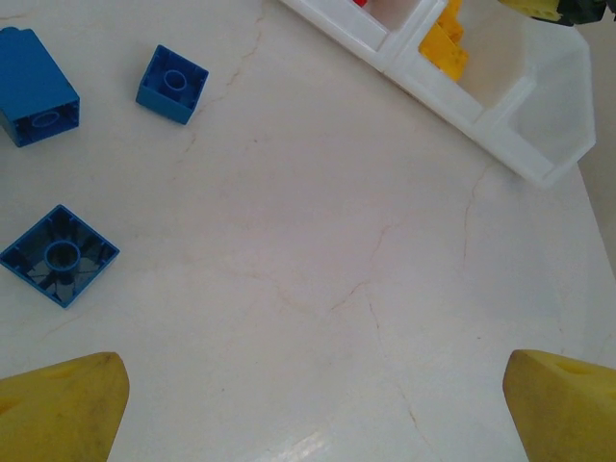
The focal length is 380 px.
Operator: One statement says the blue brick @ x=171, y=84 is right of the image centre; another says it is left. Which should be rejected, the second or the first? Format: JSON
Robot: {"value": "the first"}
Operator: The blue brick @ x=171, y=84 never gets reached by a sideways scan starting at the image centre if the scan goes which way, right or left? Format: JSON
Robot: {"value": "right"}
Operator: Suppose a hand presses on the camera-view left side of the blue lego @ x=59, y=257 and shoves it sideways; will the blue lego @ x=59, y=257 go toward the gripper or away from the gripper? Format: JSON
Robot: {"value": "toward the gripper"}
